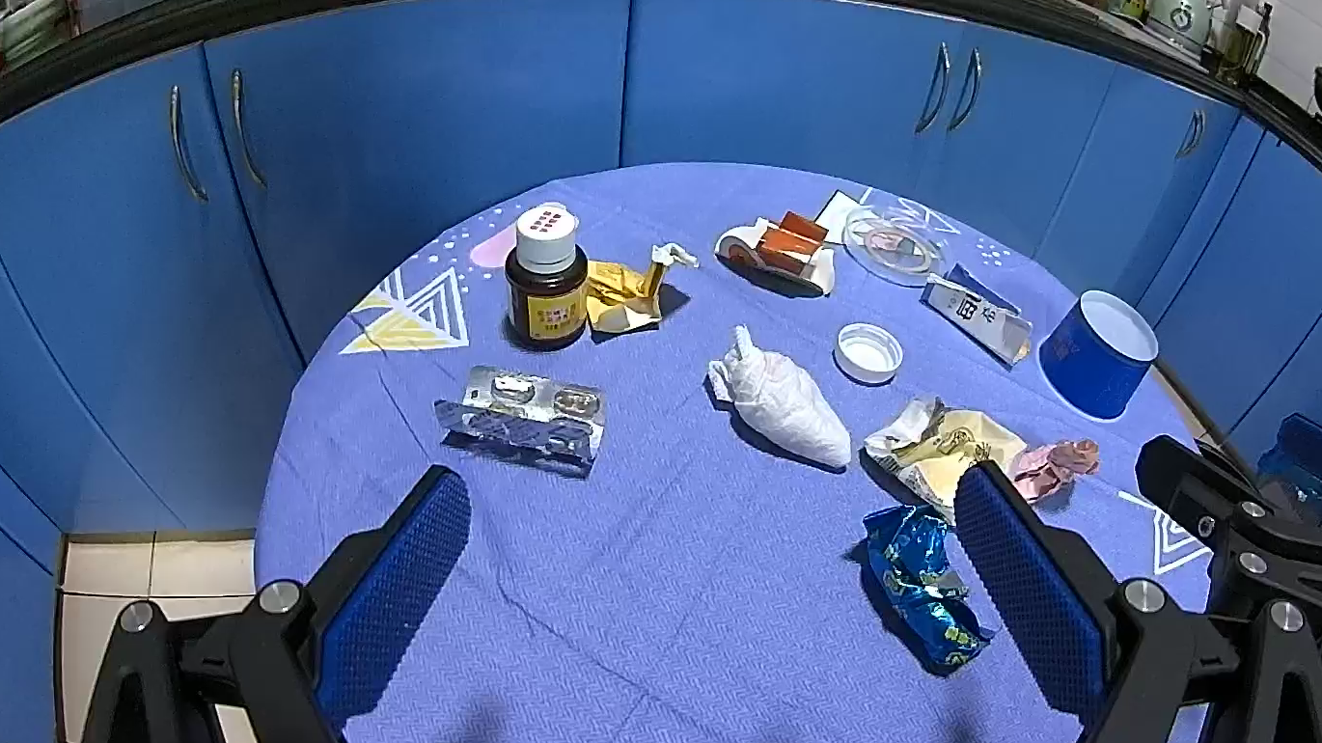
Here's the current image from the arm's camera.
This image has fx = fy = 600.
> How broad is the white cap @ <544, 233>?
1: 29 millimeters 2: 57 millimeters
1
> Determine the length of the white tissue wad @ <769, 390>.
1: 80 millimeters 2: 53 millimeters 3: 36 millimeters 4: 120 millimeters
1
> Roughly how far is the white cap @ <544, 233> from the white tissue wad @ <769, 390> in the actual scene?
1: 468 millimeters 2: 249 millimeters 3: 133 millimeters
3
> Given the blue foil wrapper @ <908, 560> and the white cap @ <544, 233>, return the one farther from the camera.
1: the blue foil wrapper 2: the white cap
2
